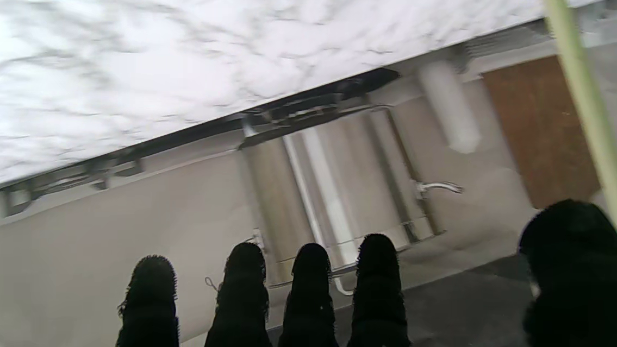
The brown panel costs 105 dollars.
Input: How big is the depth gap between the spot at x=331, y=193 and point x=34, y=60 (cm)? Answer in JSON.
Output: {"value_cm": 26.9}
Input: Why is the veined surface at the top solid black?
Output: It isn't black; it's white with grey marble-like veins.
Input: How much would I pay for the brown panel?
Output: 105 dollars
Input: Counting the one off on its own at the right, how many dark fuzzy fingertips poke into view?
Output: Five
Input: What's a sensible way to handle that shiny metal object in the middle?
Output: Grip it firmly and steadily, since smooth metal can be slippery.
